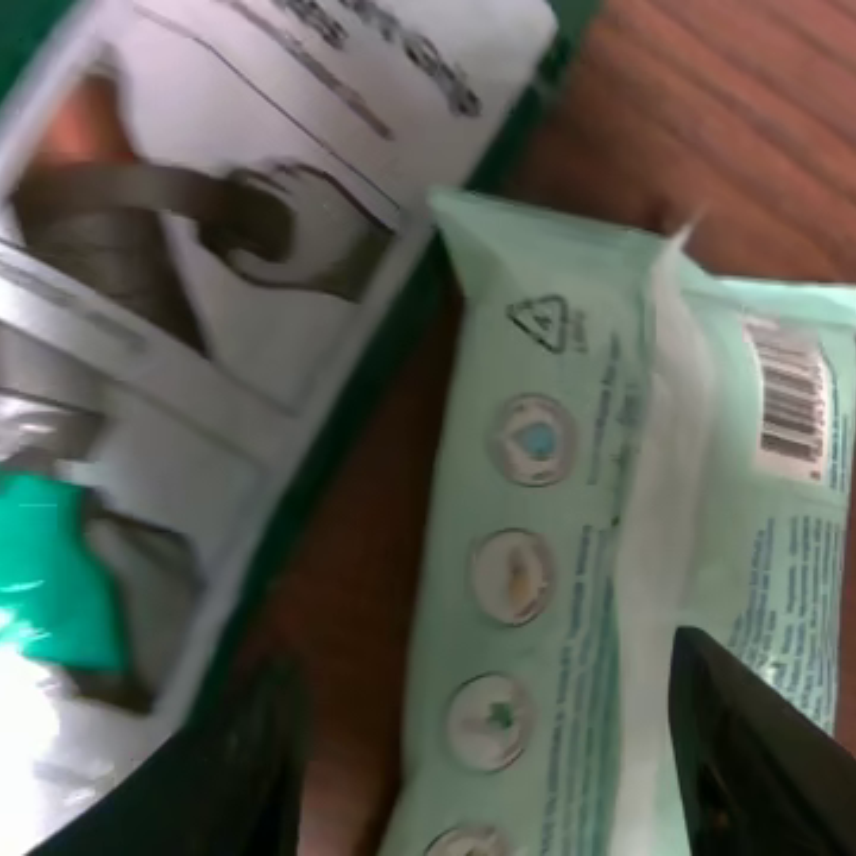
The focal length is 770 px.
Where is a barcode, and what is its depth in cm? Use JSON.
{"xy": [795, 429], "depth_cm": 12.4}
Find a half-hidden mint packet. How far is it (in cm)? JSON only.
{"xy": [643, 483], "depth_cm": 10.7}
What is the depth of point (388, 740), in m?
0.12
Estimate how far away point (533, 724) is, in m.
0.10
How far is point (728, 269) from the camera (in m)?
0.15
